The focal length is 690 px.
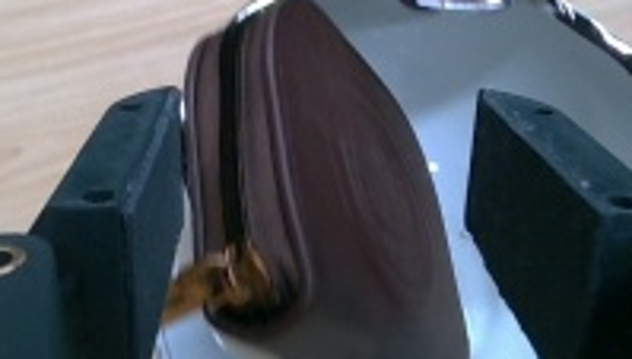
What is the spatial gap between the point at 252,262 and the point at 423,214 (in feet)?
0.217

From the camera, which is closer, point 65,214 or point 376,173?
point 65,214

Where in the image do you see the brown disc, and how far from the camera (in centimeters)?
(335,201), 14.7 centimeters

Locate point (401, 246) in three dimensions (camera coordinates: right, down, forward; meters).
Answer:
(0.020, 0.015, 0.166)

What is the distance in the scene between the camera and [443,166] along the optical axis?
9.28 inches

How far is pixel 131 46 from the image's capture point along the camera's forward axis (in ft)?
1.092

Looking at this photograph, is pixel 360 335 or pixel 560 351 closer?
pixel 560 351

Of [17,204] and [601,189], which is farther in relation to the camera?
[17,204]

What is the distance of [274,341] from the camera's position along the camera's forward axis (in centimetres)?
13.6

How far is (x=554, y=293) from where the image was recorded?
0.085 meters

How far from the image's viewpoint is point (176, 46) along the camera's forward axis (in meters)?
0.337

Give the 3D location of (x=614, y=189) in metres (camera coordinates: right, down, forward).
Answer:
(0.032, 0.001, 0.079)

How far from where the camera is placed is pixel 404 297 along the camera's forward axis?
161 mm

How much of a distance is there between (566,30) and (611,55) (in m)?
0.014

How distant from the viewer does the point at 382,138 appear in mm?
178

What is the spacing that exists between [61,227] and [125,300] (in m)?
0.011

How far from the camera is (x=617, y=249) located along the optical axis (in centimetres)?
7.5

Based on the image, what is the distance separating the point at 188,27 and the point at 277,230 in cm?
24.2
